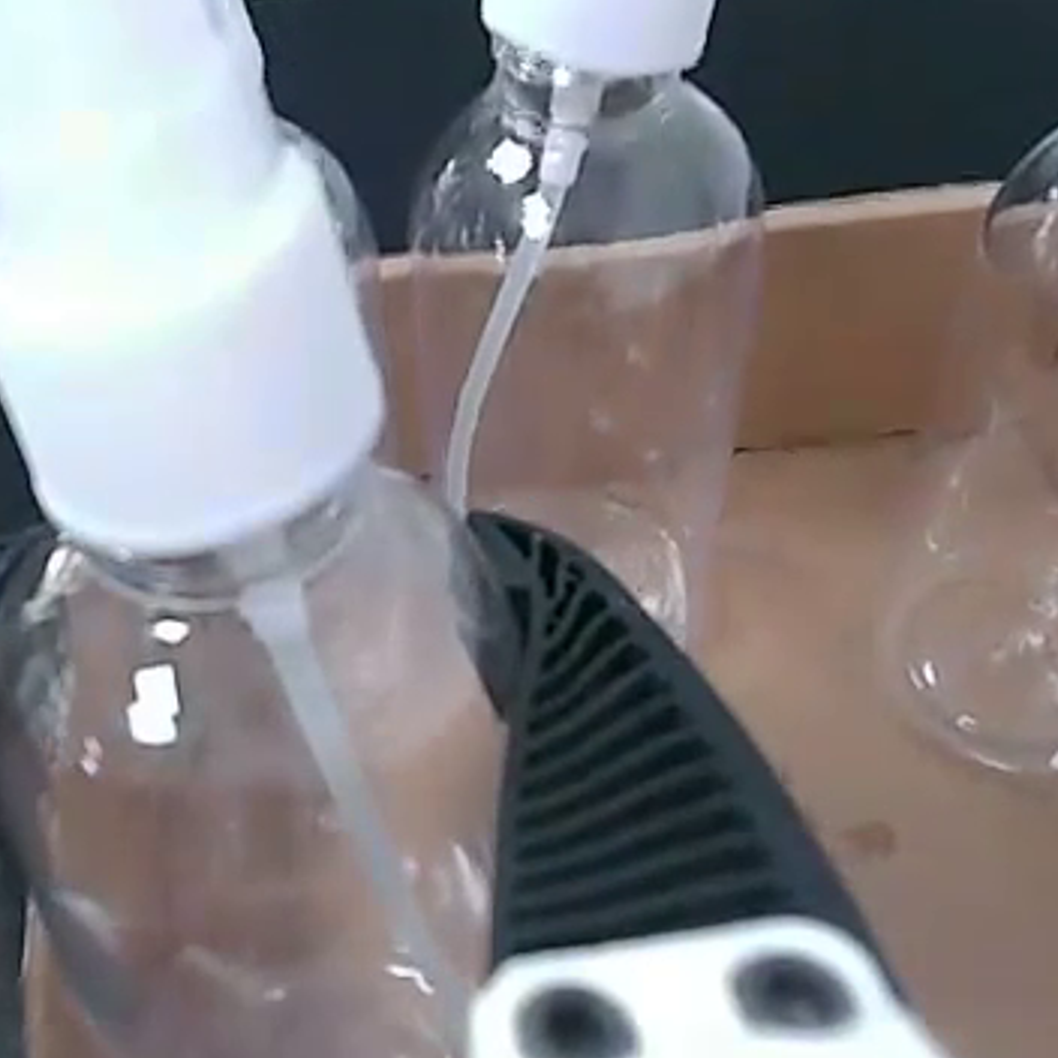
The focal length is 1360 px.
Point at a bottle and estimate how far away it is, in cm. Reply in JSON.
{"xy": [593, 187], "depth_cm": 14.8}
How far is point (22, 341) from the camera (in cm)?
8.4
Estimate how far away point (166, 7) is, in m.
0.075
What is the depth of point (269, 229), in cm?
8.3
